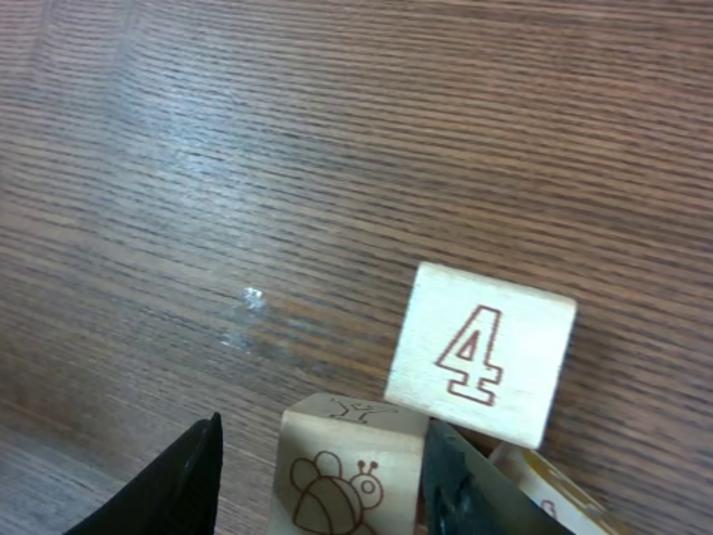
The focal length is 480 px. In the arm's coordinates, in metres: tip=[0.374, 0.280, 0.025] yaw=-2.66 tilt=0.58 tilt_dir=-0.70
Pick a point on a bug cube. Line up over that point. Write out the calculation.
Bug cube: pixel (351, 439)
Going straight down, the gripper lands at: (323, 440)
Gap right in the image ≈ 0.005 m
Gap up in the image ≈ 0.001 m
Image right, in the arm's axes = (cos(yaw), sin(yaw)) = (cos(-2.66), sin(-2.66)) = (-0.886, -0.463)
Image up, in the arm's axes = (-sin(yaw), cos(yaw)) = (0.463, -0.886)
Move = gap right × image right + gap up × image up = 0.005 × (-0.886, -0.463) + 0.001 × (0.463, -0.886) = (-0.004, -0.003) m
Target = tip + move = (0.374, 0.280) + (-0.004, -0.003) = (0.370, 0.277) m
Distance to move = √((-0.004)² + (-0.003)²) = 0.005 m
Lined up before the move (within 0.02 m)? 0.005 < 0.02, so yes
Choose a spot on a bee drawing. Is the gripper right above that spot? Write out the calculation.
Bee drawing: pixel (334, 500)
Going straight down, the gripper lands at: (323, 440)
Gap right in the image ≈ 0.002 m
Gap up in the image ≈ -0.011 m
Image right, in the arm's axes = (cos(yaw), sin(yaw)) = (cos(-2.66), sin(-2.66)) = (-0.886, -0.463)
Image up, in the arm's axes = (-sin(yaw), cos(yaw)) = (0.463, -0.886)
Move = gap right × image right + gap up × image up = 0.002 × (-0.886, -0.463) + (-0.011) × (0.463, -0.886) = (-0.007, 0.009) m
Target = tip + move = (0.374, 0.280) + (-0.007, 0.009) = (0.367, 0.289) m
Distance to move = √((-0.007)² + 0.009²) = 0.011 m
Lined up (within 0.02 m)? 0.011 < 0.02, so yes
